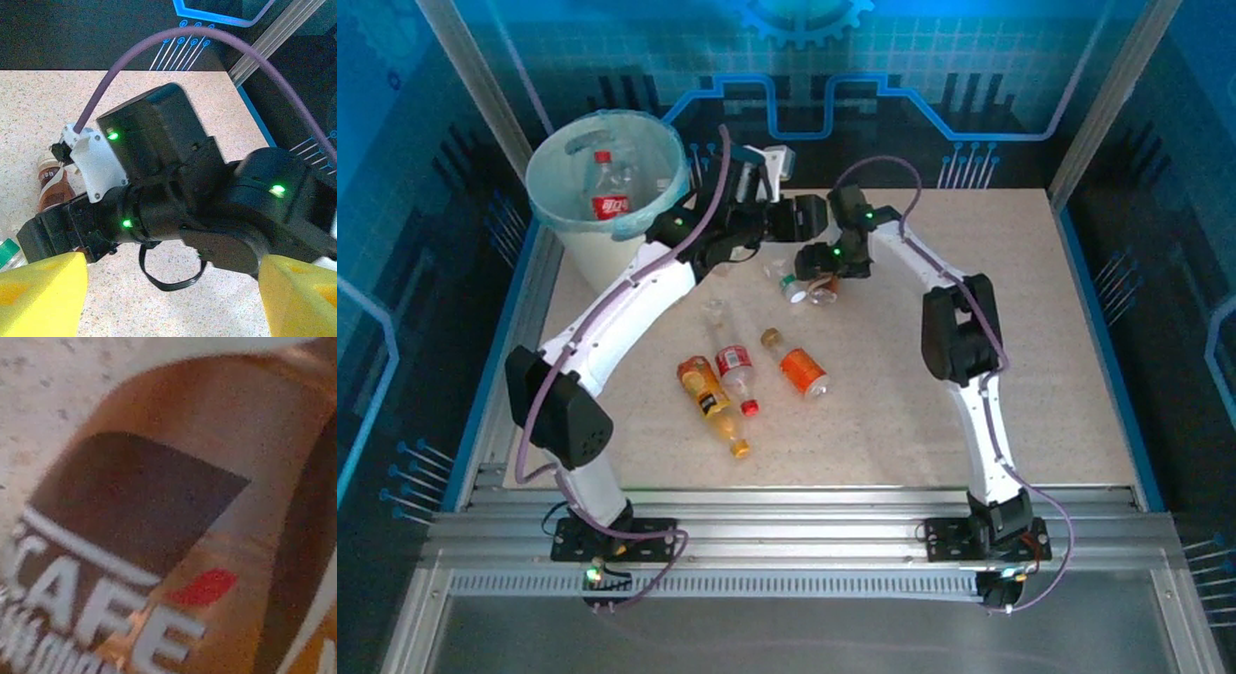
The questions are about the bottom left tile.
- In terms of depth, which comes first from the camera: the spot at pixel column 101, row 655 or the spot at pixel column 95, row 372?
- The spot at pixel column 101, row 655.
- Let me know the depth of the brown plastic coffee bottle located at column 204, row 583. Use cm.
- 7.9 centimetres.
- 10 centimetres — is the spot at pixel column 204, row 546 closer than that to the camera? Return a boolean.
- True
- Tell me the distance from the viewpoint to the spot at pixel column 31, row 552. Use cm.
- 8.6 centimetres.
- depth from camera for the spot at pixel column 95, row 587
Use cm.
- 8.0 centimetres.
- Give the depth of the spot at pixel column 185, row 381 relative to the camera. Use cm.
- 8.6 centimetres.
